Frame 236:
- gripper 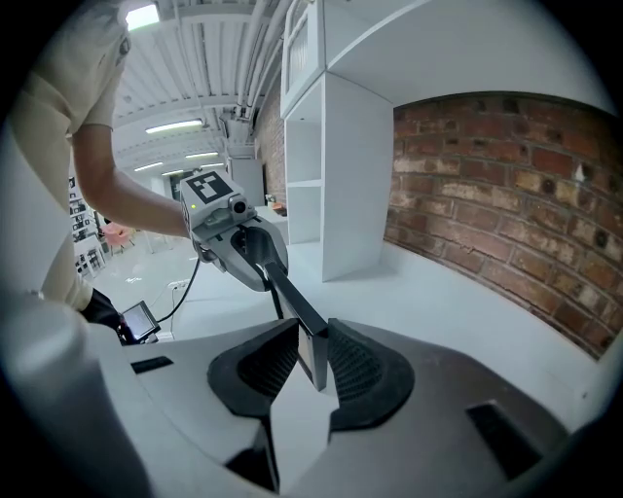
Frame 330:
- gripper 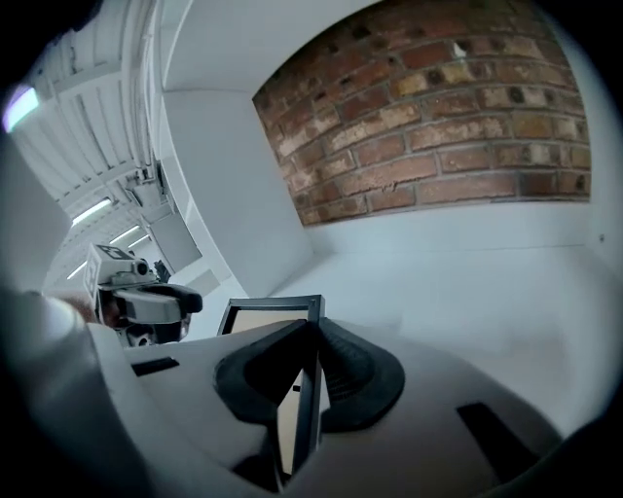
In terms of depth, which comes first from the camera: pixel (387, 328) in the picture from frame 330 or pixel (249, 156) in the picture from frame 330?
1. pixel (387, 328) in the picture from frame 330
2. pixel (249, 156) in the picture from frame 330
1.

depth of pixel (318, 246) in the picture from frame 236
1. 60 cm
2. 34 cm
1.

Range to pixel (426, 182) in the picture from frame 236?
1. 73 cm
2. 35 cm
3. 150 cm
2.

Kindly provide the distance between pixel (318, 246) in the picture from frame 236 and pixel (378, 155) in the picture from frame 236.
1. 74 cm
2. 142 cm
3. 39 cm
3.

